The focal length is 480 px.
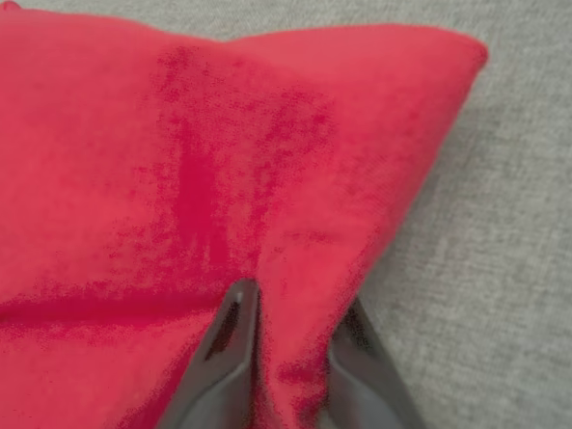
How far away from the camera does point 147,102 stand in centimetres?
10.0

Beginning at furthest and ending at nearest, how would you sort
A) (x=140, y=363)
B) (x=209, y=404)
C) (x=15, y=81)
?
(x=15, y=81), (x=140, y=363), (x=209, y=404)

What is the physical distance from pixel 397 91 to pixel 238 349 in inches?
2.10

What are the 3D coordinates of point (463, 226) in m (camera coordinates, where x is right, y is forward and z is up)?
(0.035, 0.095, -0.002)

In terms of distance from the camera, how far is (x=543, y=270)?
0.085 meters

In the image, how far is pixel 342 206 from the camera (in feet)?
0.283

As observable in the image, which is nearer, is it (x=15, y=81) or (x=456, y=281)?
(x=456, y=281)

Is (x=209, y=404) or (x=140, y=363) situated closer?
(x=209, y=404)

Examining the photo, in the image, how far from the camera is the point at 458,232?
0.311 feet

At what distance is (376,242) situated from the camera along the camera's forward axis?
84 millimetres

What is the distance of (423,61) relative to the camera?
90mm

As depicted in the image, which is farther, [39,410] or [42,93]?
[42,93]

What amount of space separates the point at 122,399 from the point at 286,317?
0.034 meters

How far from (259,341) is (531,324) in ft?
0.154

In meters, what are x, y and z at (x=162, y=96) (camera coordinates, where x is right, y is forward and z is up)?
(-0.025, 0.099, 0.024)

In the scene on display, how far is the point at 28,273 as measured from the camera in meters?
0.099

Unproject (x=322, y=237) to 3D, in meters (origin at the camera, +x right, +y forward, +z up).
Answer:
(0.007, 0.087, -0.004)

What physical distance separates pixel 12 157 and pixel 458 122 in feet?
0.333

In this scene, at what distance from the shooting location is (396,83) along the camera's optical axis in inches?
3.46

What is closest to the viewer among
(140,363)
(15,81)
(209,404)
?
(209,404)

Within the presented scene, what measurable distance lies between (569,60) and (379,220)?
0.064m

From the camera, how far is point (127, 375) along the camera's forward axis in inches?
3.51
